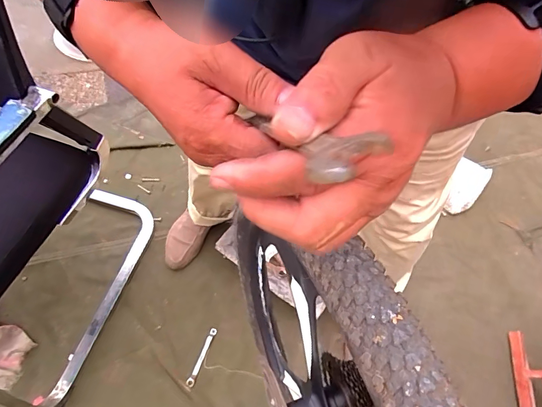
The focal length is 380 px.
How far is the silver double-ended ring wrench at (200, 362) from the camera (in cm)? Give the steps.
Edges: (215, 328), (187, 388)
Actual size across the line of sight ≈ 16.1 cm
Size in the image = √((215 - 187)² + (388 - 328)²) = 66 px
Depth = focal length × actual size / size in the image = 380 × 16.1 / 66 = 92.7 cm
